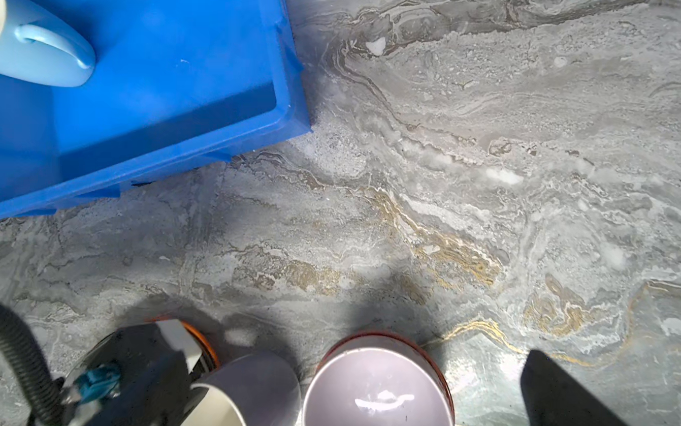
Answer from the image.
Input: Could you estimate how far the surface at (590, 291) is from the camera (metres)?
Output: Its depth is about 0.301m.
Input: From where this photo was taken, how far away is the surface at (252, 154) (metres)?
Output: Its depth is about 0.383m.
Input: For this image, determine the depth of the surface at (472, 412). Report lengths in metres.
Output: Estimated at 0.329m.
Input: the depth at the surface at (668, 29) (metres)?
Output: It's 0.279m away.
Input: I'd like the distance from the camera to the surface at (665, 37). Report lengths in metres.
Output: It's 0.279m away.
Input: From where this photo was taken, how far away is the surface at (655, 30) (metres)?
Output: It's about 0.281m away.
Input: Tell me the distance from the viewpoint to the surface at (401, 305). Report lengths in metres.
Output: Close to 0.344m.
